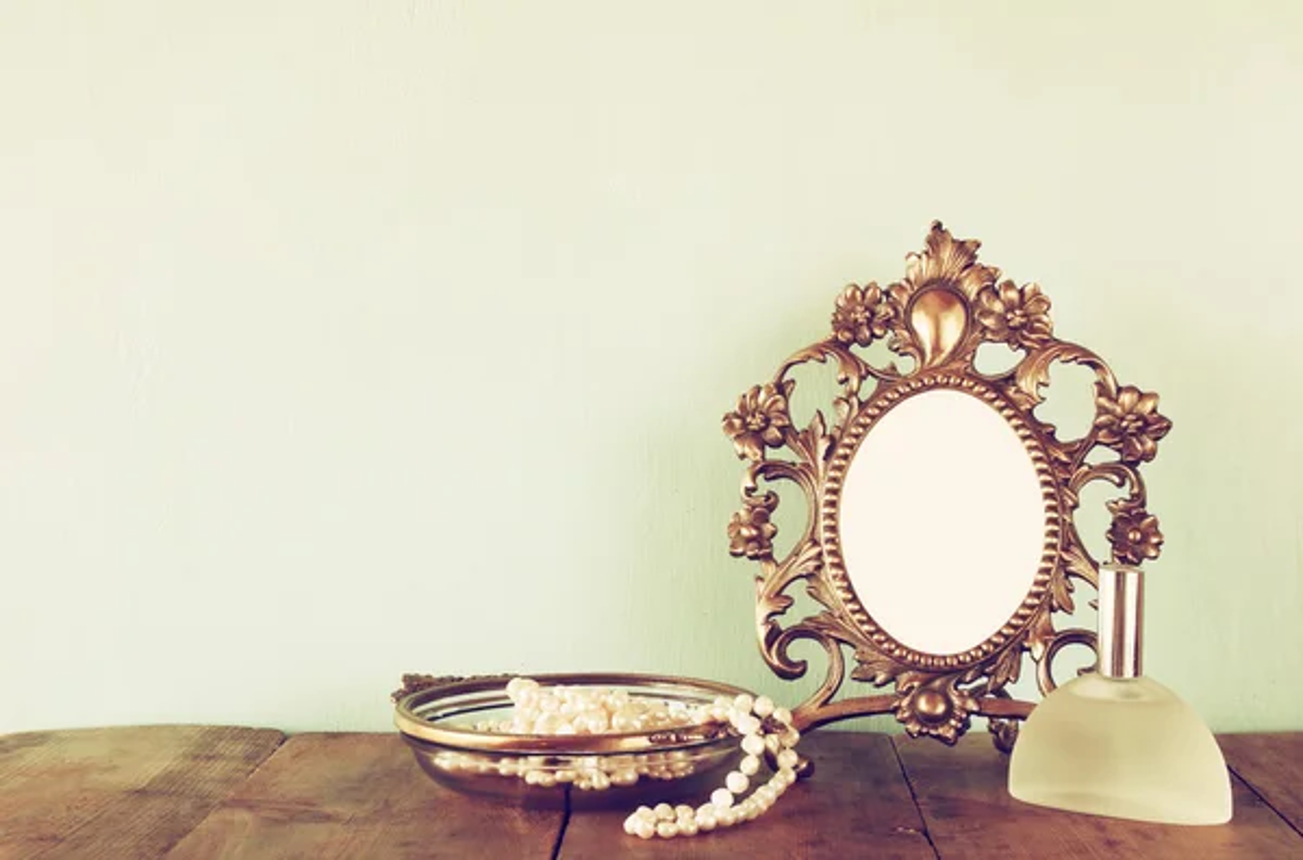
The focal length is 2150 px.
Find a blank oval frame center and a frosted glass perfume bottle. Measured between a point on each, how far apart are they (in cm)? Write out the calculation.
Blank oval frame center: at (941, 522), depth ≈ 103.3 cm
Frosted glass perfume bottle: at (1121, 732), depth ≈ 94.7 cm
Gap across the image ≈ 11.2 cm
Depth gap = 103.3 - 94.7 = 8.6 cm
Straight-line distance = √(gap across the image² + depth gap²) = √(11.2² + 8.6²) = 14.1 cm
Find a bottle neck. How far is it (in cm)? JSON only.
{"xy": [1121, 620], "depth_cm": 96.4}
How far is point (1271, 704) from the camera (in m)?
1.134
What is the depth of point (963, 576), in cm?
103.1
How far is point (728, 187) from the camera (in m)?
1.130
